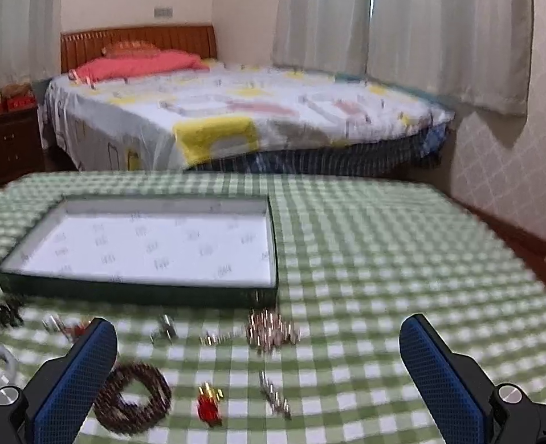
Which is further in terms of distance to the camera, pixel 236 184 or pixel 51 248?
pixel 236 184

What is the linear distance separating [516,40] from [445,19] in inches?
14.40

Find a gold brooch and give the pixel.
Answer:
[271,331]

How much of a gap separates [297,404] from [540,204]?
1713mm

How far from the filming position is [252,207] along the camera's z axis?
1.690 feet

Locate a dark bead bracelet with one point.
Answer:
(134,392)

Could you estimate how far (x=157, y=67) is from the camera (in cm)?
209.8

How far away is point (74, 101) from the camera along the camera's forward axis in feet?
4.727

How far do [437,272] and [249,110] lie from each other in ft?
2.224

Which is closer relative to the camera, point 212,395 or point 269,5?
point 212,395

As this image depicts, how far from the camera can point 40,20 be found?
1748 millimetres

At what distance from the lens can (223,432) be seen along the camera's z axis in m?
0.222

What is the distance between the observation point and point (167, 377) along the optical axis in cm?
26.2

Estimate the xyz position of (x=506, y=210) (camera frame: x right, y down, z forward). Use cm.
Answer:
(119.5, -5.9, 149.8)

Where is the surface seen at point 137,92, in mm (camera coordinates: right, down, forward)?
(-551, -535, 1292)

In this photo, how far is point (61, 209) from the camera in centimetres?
47.7

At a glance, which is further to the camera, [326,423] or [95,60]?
[95,60]

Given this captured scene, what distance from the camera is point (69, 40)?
201.2 cm

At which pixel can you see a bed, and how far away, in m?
[243, 116], 0.844 m

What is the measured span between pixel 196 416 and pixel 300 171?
2.742 ft

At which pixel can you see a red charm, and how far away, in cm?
(210, 407), 23.3 cm
